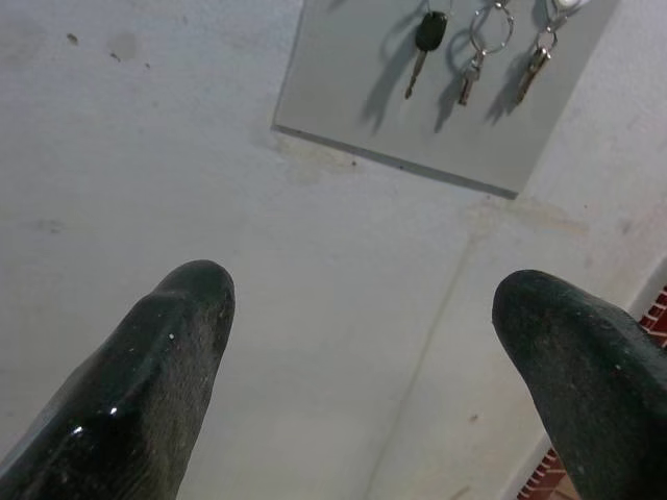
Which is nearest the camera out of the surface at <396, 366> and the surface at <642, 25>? surface at <642, 25>
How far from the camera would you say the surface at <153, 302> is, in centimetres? 7.5
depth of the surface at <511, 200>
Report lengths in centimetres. 52.2
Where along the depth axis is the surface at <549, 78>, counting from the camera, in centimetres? 45.4
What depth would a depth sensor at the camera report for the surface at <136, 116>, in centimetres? 42.1
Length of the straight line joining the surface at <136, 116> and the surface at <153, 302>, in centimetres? 41.2
